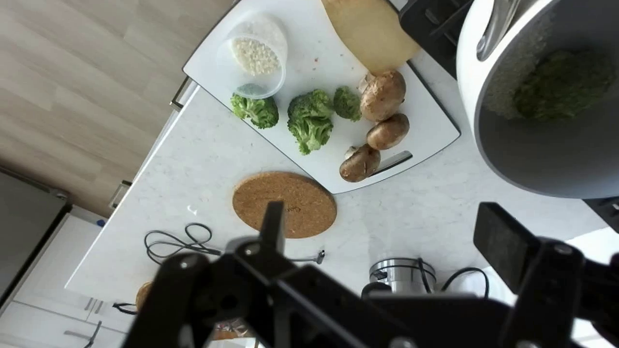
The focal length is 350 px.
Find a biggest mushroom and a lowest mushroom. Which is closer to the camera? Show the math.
Biggest mushroom: at (385, 96), depth ≈ 36.8 cm
Lowest mushroom: at (359, 165), depth ≈ 45.2 cm
Depths: 36.8 < 45.2
Answer: biggest mushroom
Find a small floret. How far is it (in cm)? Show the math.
Pixel: (346, 103)
Edge pixels: (345, 86), (348, 119)
Size in the image = √((348 − 345)² + (119 − 86)²) = 33 px
Real size ≈ 3.8 cm
Depth = focal length × real size / size in the image = 350 × 3.8 / 33 = 40.3 cm
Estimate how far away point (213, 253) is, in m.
0.757
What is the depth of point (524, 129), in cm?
33.8
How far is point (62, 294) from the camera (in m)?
2.154
